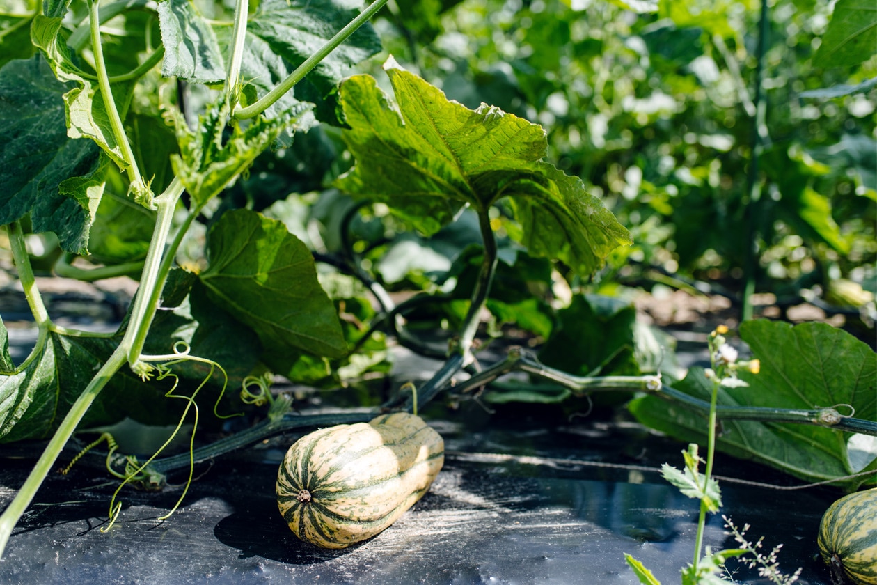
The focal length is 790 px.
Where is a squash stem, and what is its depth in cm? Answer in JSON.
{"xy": [27, 274], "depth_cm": 55.1}
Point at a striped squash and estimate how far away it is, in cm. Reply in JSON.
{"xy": [356, 477], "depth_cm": 52.2}
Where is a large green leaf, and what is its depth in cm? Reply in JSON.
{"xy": [466, 169], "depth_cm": 62.4}
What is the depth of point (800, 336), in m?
0.631
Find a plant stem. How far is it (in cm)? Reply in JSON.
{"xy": [259, 435], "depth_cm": 60.9}
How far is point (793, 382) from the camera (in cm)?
64.7
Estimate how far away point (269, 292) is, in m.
0.644
